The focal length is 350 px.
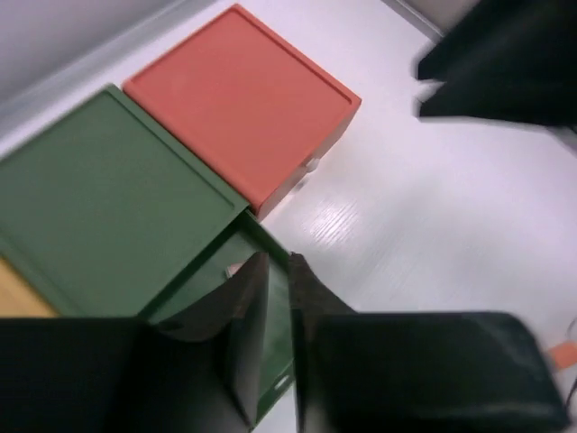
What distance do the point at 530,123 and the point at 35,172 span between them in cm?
39.6

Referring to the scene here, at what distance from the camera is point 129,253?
32.1 cm

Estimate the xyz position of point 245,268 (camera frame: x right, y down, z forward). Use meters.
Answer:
(-0.016, 0.018, 0.123)

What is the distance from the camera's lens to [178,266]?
0.323 m

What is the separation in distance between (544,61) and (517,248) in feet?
1.242

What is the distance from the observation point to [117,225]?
327 mm

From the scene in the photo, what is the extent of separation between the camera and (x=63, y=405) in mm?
29

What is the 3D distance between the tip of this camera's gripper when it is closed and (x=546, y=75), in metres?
0.155

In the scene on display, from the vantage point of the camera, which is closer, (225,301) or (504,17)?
(225,301)

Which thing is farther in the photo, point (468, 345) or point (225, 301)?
point (225, 301)

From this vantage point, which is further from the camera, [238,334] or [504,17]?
[504,17]

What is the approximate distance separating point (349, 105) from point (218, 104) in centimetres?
15.0

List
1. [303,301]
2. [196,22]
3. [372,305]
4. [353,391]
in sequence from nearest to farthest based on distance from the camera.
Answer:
1. [353,391]
2. [303,301]
3. [372,305]
4. [196,22]

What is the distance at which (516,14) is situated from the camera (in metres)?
0.187

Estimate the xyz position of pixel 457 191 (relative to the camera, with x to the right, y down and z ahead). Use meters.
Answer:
(0.228, -0.035, 0.485)

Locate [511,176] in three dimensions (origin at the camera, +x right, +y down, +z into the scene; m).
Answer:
(0.319, -0.059, 0.508)

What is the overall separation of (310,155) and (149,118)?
17.3 centimetres

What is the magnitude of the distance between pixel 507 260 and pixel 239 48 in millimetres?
433

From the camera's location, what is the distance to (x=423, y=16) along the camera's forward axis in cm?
60.1

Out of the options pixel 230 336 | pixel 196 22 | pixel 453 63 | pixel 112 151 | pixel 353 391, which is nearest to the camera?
pixel 353 391

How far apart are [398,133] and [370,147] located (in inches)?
2.02

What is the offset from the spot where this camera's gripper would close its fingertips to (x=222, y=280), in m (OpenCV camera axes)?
(-0.071, 0.053, 0.245)

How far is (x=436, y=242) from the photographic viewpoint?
0.454m

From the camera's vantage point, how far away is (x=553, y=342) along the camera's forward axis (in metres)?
0.435

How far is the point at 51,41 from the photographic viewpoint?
424 millimetres

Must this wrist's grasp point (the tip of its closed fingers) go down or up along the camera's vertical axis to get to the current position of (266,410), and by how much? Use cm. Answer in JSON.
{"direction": "down", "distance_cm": 17.4}

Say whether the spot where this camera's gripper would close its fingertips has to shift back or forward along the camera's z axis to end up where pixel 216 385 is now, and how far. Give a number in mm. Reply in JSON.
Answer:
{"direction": "back", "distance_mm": 92}
